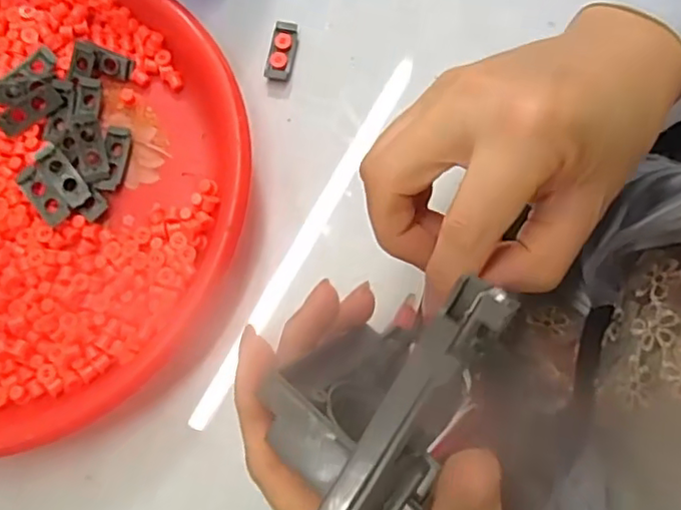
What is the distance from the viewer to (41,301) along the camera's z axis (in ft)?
0.99

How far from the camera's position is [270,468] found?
0.19 meters

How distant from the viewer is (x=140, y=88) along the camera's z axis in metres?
0.33

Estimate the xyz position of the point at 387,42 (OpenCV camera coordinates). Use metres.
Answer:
(0.026, -0.122, 0.335)

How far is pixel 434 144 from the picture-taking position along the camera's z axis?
197mm

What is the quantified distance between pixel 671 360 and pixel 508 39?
0.608 feet

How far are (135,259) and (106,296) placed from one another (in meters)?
0.02

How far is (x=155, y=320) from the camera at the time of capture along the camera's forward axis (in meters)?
0.30

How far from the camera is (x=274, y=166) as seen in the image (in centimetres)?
32.9

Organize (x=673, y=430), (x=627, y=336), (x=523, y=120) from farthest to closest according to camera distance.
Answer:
1. (x=627, y=336)
2. (x=673, y=430)
3. (x=523, y=120)

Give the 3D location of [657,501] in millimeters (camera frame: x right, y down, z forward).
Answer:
(142, 109, 293)

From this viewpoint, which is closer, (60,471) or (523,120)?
(523,120)

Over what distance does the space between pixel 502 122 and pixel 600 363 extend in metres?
0.20

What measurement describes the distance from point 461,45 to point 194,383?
0.765 feet

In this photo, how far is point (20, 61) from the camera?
1.051 feet

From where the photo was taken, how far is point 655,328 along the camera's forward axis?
0.31 meters

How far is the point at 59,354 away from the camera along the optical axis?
0.30 m

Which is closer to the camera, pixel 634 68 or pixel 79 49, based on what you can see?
pixel 634 68

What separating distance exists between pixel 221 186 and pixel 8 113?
126 mm

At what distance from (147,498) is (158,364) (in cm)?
6.6

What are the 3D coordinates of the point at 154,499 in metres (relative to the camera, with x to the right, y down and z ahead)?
(-0.090, 0.116, 0.299)

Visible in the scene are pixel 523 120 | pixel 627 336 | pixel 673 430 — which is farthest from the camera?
pixel 627 336

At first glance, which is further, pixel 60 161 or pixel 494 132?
pixel 60 161
